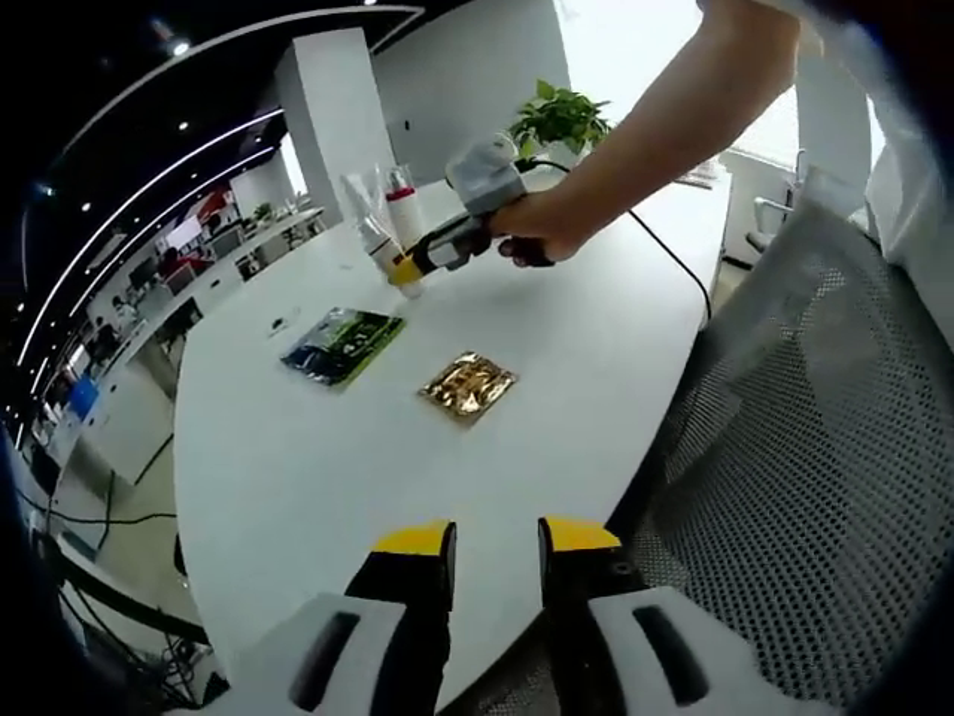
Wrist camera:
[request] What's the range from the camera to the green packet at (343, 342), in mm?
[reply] I'd estimate 343 mm.
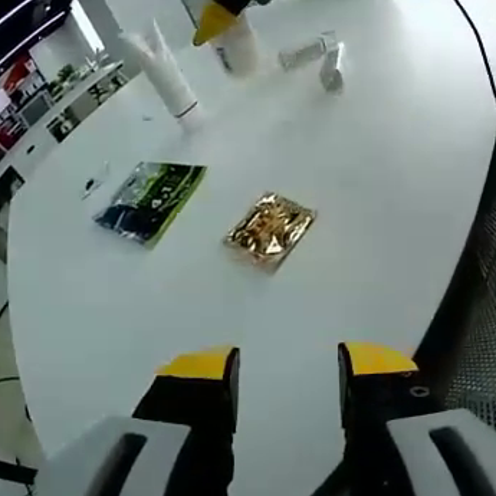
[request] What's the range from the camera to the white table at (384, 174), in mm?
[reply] I'd estimate 250 mm.
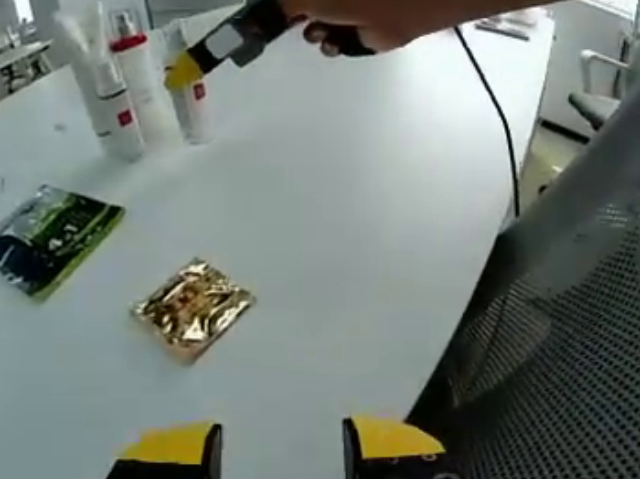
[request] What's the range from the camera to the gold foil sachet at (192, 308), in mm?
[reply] I'd estimate 246 mm.
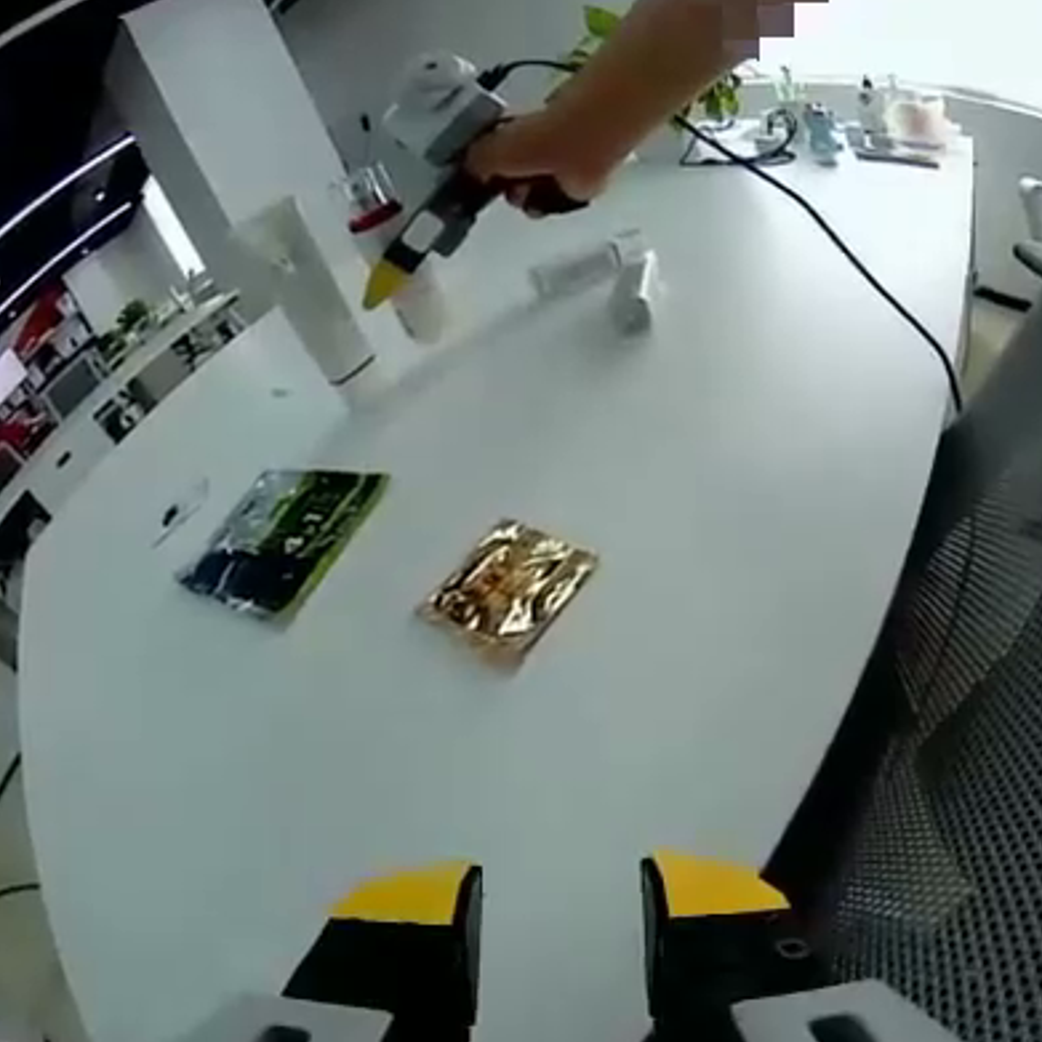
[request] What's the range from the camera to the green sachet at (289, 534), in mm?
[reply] I'd estimate 329 mm.
